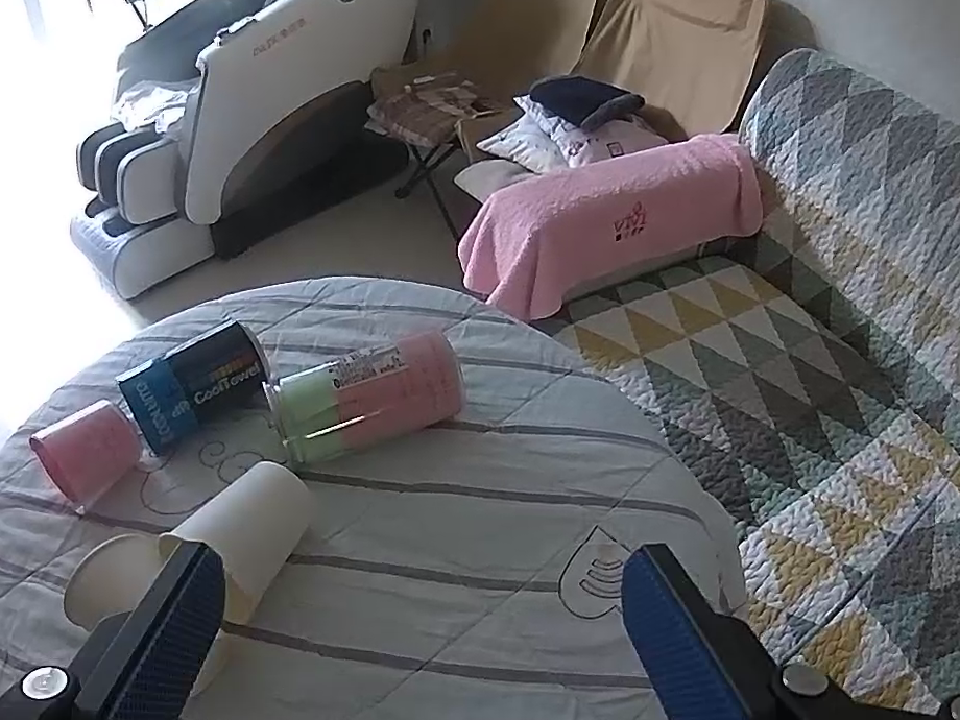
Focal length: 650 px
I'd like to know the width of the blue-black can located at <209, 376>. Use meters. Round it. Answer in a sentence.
The real width of the blue-black can located at <209, 376> is roughly 0.06 meters.
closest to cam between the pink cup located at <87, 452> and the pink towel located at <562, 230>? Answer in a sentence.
For the pink cup located at <87, 452> versus the pink towel located at <562, 230>, closer to the camera is the pink cup.
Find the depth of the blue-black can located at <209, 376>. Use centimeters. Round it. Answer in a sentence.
Measured from the camera, the blue-black can located at <209, 376> is 46 centimeters away.
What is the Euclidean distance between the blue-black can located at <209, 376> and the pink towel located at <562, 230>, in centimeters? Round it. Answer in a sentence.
The distance separating the blue-black can located at <209, 376> and the pink towel located at <562, 230> is roughly 69 centimeters.
